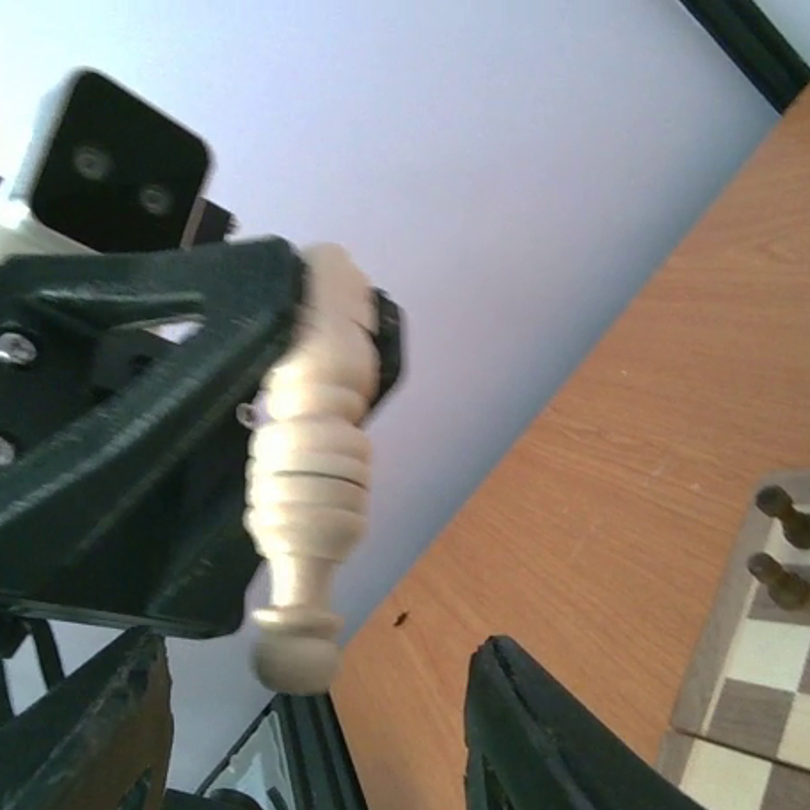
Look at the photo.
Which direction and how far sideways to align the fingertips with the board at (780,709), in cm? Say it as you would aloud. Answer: Right by nineteen centimetres.
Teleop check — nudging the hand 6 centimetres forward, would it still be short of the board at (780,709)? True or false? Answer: True.
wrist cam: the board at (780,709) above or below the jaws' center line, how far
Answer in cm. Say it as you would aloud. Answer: Down by sixteen centimetres.
